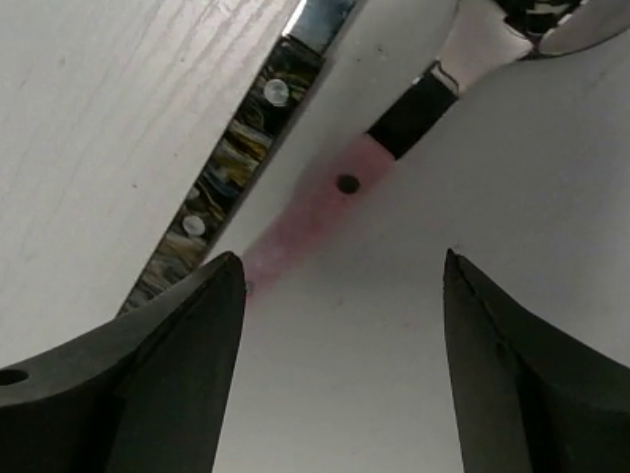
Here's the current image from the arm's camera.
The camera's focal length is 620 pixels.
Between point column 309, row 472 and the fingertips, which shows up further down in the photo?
point column 309, row 472

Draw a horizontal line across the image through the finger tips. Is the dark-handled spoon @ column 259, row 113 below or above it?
above

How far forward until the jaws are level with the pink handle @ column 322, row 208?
0.9 in

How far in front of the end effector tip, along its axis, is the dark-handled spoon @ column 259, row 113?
1.2 in

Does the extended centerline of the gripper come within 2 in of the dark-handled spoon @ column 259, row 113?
yes

